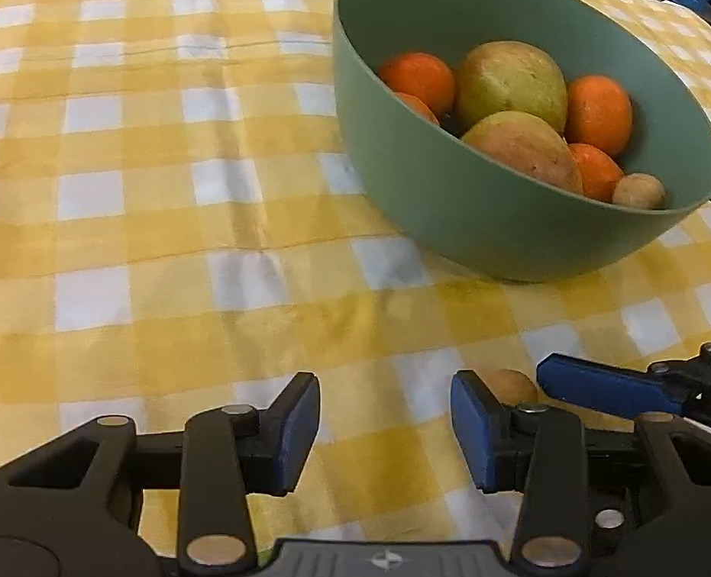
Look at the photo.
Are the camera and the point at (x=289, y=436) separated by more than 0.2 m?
no
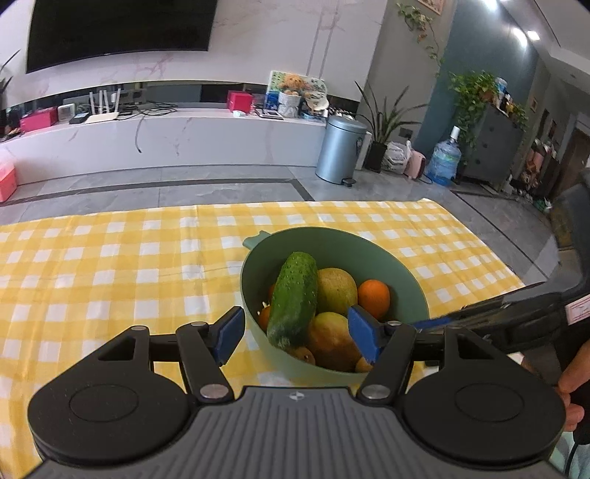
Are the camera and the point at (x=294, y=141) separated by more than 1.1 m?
yes
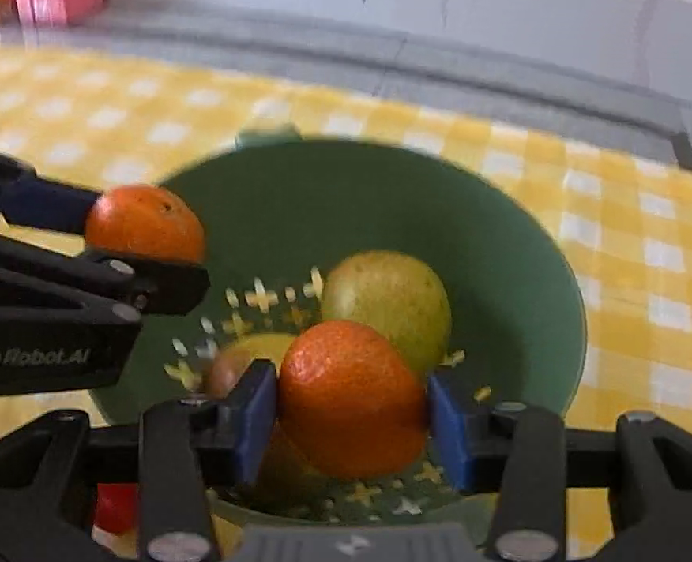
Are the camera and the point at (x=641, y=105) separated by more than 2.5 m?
no
